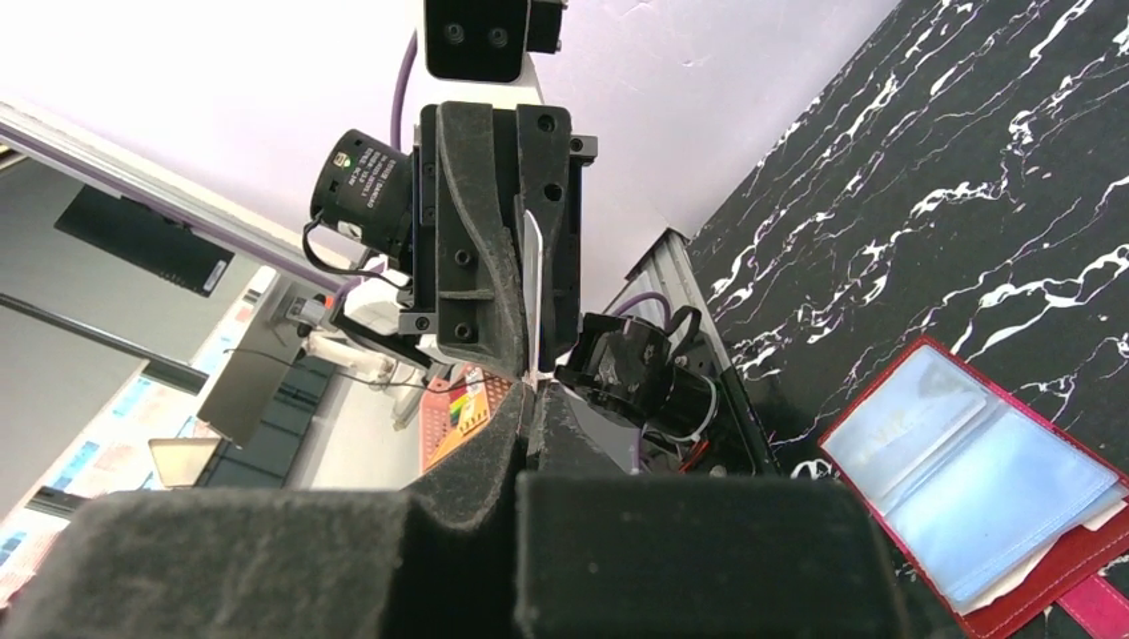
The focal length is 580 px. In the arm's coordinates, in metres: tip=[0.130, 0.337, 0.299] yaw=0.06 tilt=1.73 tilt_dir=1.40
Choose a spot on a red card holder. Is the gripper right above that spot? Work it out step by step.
Red card holder: pixel (1084, 549)
Going straight down, the gripper lands: below the picture
Gap right in the picture ≈ 0.031 m
Gap up in the picture ≈ 0.040 m
Picture right, in the arm's axes = (cos(yaw), sin(yaw)) = (cos(0.06), sin(0.06)) = (0.998, 0.060)
Picture up, in the arm's axes = (-sin(yaw), cos(yaw)) = (-0.060, 0.998)
Move = gap right × picture right + gap up × picture up = 0.031 × (0.998, 0.060) + 0.040 × (-0.060, 0.998) = (0.029, 0.042) m
Target = tip + move = (0.130, 0.337) + (0.029, 0.042) = (0.159, 0.379) m
Distance to move = √(0.029² + 0.042²) = 0.051 m
Lined up (within 0.02 m)? 0.051 ≥ 0.02, so no
